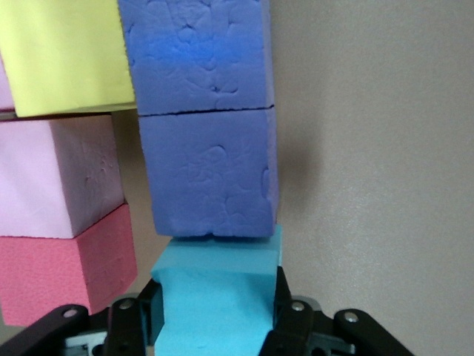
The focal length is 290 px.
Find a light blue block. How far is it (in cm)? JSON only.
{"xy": [218, 281], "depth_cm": 12.8}
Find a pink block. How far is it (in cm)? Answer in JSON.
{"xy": [60, 174], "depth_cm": 14.2}
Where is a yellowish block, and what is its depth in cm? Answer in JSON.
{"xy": [63, 47], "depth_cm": 12.5}
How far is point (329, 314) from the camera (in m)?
0.20
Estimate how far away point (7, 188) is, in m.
0.15
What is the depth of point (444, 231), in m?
0.17
